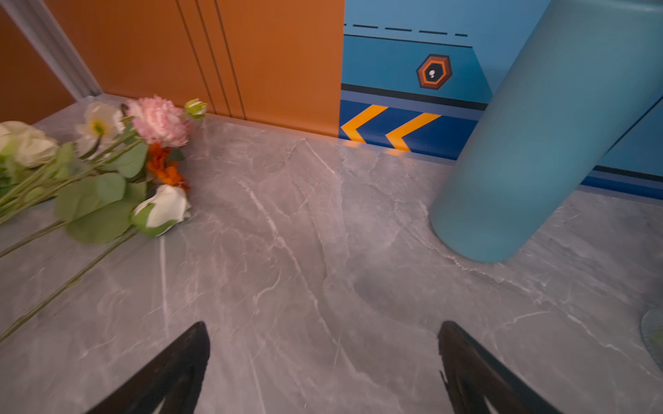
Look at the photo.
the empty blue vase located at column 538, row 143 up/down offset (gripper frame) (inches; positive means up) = 1.8
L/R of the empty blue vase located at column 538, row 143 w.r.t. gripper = right
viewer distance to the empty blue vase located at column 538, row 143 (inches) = 6.7
